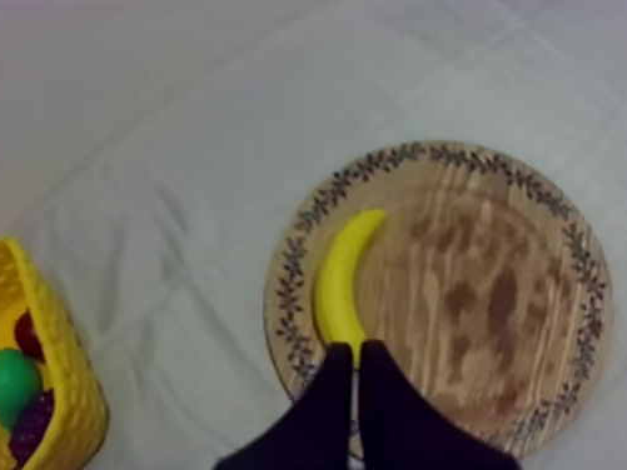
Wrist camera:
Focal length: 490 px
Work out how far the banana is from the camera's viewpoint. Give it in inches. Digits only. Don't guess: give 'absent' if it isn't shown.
17.4
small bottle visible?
no
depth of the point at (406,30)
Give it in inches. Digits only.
23.2
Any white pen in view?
no
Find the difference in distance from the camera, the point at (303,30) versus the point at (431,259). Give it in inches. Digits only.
6.4
